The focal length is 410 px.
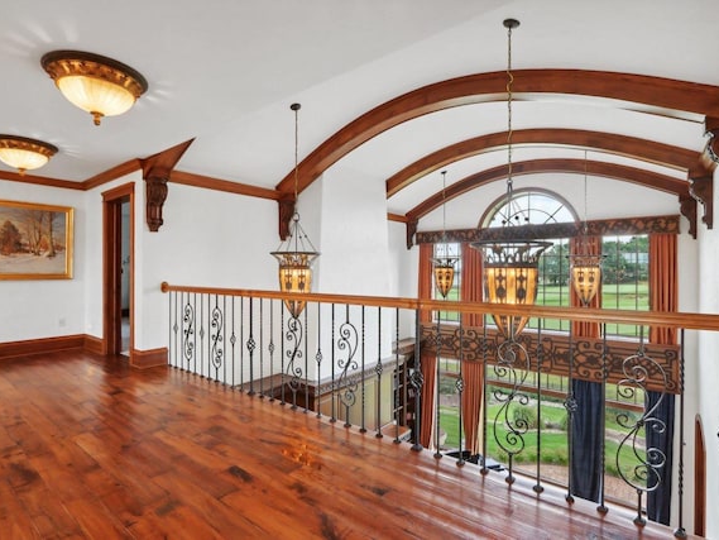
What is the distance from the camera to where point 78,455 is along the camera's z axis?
2.43 metres

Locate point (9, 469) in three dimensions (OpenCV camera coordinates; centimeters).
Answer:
(-193, 110, 227)

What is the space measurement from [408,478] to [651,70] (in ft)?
10.6

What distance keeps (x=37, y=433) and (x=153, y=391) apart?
1.00 metres

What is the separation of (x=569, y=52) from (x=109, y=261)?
5.41m

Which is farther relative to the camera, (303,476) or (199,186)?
(199,186)

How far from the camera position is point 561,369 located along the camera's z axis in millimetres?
7054

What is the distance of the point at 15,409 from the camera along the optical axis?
3.22 m

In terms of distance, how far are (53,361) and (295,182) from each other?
368 cm

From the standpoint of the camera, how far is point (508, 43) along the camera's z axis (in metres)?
3.07

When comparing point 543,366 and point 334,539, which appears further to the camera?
point 543,366

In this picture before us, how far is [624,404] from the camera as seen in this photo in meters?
7.14

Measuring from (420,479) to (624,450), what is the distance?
395 inches

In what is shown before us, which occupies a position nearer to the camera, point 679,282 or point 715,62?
point 715,62

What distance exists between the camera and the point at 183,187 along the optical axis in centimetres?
495

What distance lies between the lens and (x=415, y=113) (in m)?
4.20

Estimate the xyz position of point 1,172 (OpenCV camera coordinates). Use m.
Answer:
(-4.23, -1.15, 4.87)

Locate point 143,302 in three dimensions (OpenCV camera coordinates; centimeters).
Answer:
(-237, 36, 450)

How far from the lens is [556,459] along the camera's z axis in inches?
377

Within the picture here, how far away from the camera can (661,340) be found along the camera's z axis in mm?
6338

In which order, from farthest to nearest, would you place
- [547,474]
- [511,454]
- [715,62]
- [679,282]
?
[547,474] > [679,282] > [715,62] > [511,454]

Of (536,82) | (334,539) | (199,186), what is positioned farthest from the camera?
(199,186)

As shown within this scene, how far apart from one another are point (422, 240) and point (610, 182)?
3649mm
